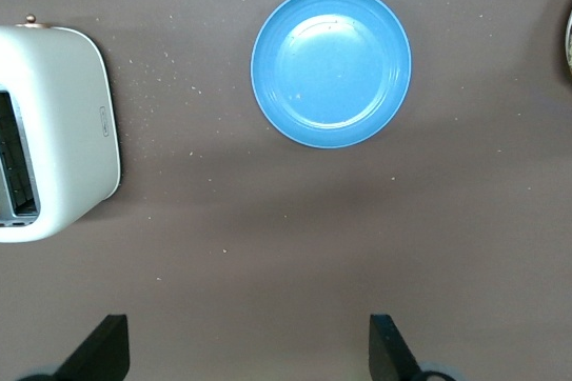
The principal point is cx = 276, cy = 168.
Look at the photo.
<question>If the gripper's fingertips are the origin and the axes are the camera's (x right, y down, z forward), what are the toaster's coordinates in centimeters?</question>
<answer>[-22.5, -14.8, 22.4]</answer>
